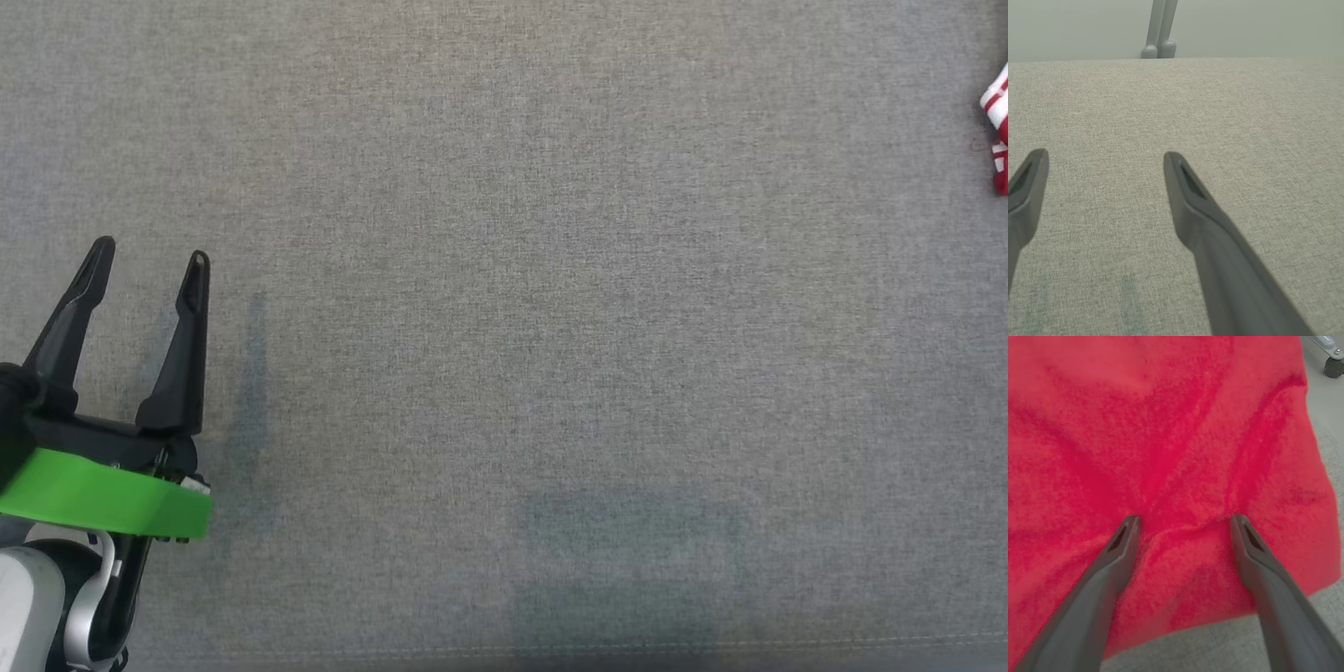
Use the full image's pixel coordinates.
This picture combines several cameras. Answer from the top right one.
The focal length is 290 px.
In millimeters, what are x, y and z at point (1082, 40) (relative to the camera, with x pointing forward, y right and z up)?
(577, -197, 278)

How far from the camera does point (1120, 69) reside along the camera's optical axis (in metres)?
0.319

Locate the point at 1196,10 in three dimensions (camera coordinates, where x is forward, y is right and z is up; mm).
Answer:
(653, 49, 356)

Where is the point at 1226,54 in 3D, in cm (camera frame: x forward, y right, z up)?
(77.7, 12.8, 29.4)

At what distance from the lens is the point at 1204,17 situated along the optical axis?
67.2cm

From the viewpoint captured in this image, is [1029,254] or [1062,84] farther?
[1062,84]

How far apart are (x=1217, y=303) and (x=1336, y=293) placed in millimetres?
152

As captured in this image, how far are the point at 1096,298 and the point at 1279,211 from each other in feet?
0.447

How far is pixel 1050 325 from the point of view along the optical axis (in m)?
0.136

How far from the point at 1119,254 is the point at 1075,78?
19.9 cm

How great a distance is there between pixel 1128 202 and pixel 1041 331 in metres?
0.090

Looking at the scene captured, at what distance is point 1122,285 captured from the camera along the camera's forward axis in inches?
6.25

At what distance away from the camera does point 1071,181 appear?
191 mm

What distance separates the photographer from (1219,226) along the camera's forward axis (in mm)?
79

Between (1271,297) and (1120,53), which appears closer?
(1271,297)

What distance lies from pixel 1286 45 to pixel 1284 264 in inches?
30.77

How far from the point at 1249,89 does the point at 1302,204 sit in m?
0.154

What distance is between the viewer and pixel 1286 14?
2.494 ft

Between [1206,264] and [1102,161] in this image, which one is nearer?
[1206,264]

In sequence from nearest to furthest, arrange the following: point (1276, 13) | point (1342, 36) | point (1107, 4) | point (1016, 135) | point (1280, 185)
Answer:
point (1016, 135)
point (1280, 185)
point (1107, 4)
point (1276, 13)
point (1342, 36)

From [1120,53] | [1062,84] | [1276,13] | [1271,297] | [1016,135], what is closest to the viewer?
[1271,297]

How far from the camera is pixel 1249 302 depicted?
0.067 meters

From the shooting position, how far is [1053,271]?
0.496 feet
